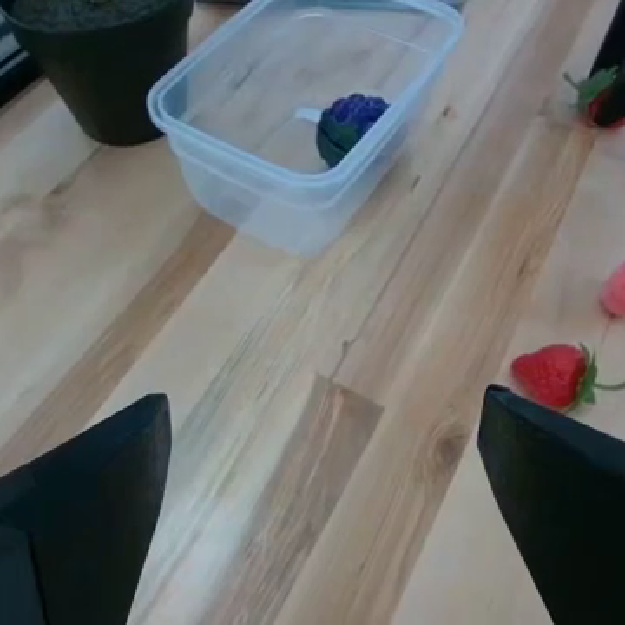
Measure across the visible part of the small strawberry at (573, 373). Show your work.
True span ≈ 3.0 cm
Opposite edges: (562, 344), (584, 403)
Apparent span = sqrt((584 - 562)^2 + (403 - 344)^2) = 63 px
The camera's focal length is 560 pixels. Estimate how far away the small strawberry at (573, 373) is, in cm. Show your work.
Depth = focal length * true span / apparent span = 560 * 3.0 / 63 = 26.7 cm
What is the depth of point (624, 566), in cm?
6.8
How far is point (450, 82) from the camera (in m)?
0.428
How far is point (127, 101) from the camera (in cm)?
36.4
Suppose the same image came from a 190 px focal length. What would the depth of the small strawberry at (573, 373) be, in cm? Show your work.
Depth = focal length * true span / apparent span = 190 * 3.0 / 63 = 9.0 cm
